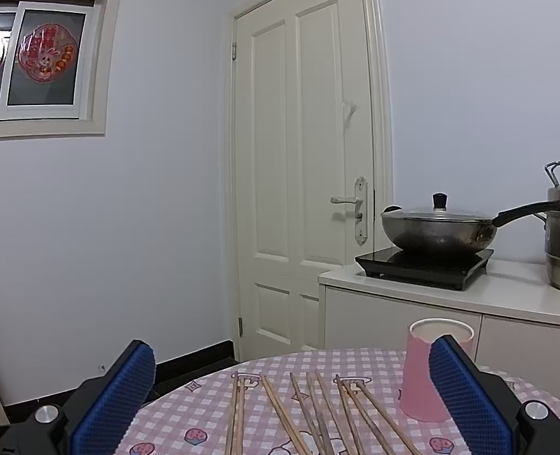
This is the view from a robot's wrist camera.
Pixel (480, 15) vs pixel (260, 195), which is nearer the lens?
Answer: Pixel (480, 15)
From where this photo was taken, how far away is pixel (300, 97)? Roughly is fine.
Answer: 1.4 metres
How far off is pixel (28, 387) from pixel (311, 37)? Roughly is fine.
Answer: 2.0 metres
If I drew a straight line from pixel (517, 289) to pixel (480, 15), how long would it be? Roughly is fine.
Answer: 0.9 metres
